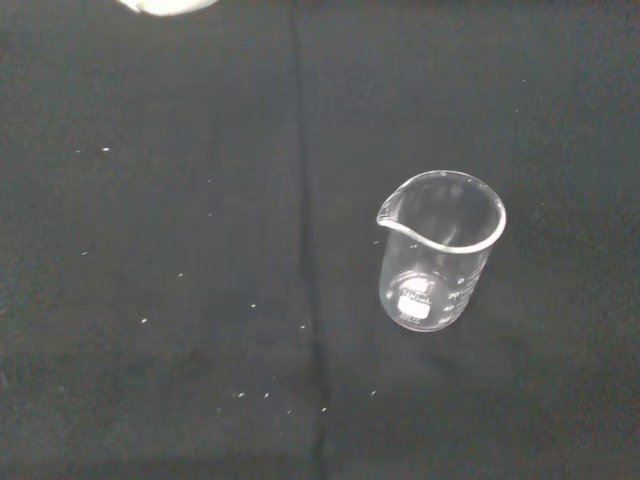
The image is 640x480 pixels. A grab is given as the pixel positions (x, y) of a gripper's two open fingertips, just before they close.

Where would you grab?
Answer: [[360, 219], [509, 268]]

